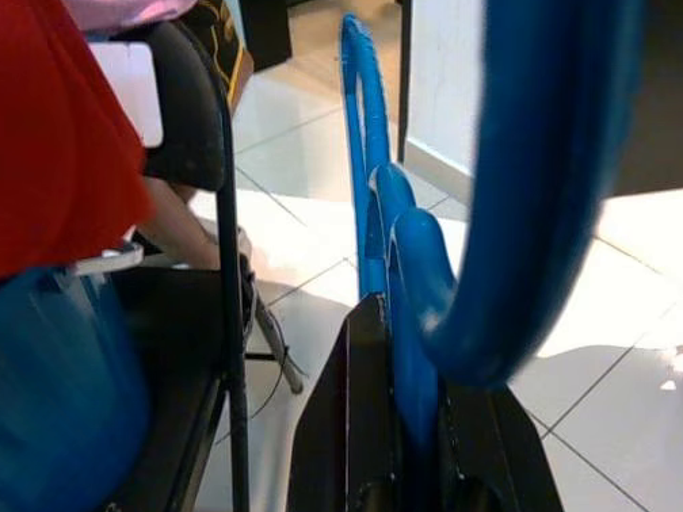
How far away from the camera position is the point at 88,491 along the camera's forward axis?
519 mm

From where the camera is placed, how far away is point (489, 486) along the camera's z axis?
2.47 inches

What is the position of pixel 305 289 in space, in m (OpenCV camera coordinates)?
(-0.075, 0.071, 1.178)

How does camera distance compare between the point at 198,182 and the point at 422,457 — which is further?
the point at 198,182

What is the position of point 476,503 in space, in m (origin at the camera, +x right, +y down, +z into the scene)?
(0.016, 0.029, 0.064)

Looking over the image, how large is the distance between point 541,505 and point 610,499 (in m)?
0.941

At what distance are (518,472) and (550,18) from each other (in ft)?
0.165

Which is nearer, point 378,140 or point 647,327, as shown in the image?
point 378,140

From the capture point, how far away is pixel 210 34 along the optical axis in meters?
0.646

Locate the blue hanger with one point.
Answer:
(395, 259)

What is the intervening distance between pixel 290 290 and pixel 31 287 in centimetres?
81.7

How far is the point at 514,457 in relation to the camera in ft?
0.218

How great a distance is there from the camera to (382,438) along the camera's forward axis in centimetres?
6.7

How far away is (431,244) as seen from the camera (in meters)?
0.072

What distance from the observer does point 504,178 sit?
0.048 meters

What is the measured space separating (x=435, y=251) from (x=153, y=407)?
23.70 inches

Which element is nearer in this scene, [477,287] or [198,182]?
[477,287]

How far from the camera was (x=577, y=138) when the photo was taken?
45 mm
